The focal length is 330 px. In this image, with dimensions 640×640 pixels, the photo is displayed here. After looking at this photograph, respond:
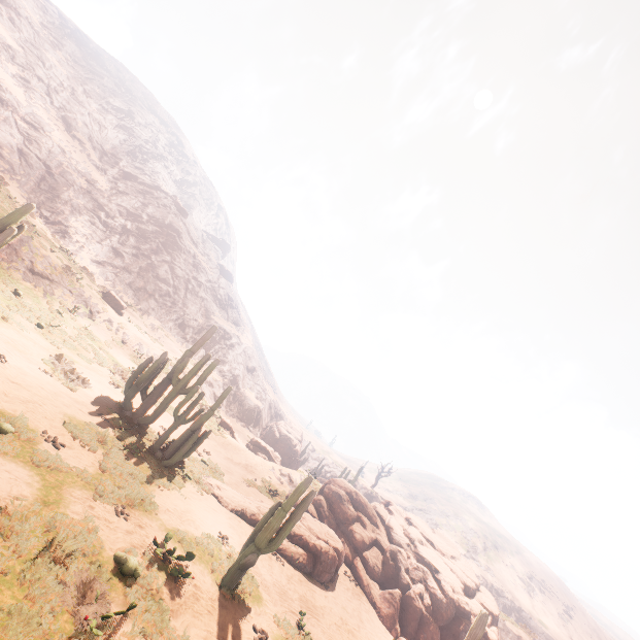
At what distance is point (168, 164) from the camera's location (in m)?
71.4

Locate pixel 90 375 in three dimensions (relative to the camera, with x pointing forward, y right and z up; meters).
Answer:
(16.19, -11.38, -2.74)

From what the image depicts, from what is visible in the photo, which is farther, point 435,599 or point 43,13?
point 43,13

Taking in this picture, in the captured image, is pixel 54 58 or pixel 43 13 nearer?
pixel 54 58

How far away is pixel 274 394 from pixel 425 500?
128 feet

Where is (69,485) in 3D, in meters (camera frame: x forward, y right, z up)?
(7.65, -5.84, -3.85)

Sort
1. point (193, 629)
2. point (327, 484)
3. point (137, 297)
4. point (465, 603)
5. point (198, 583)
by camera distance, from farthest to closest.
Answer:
1. point (137, 297)
2. point (327, 484)
3. point (465, 603)
4. point (198, 583)
5. point (193, 629)

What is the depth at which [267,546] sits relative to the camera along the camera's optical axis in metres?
9.25

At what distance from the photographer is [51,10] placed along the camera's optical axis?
61.6m

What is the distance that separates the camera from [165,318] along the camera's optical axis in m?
42.6

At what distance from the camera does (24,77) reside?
45.3 meters

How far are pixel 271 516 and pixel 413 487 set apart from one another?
75.2m

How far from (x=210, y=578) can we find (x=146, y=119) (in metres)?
87.4

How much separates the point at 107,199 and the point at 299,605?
2093 inches

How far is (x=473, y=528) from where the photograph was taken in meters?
64.6

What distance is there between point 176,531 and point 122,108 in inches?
3244

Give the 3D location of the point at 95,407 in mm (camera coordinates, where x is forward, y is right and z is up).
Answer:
(13149, -9026, -3499)

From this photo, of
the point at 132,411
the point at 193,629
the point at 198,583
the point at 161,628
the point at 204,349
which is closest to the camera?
the point at 161,628

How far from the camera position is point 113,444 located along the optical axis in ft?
37.3

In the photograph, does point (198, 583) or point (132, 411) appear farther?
point (132, 411)

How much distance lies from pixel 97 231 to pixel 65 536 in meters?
45.0

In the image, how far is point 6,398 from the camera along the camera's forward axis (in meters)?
8.90

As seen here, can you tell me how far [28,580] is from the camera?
16.7 feet
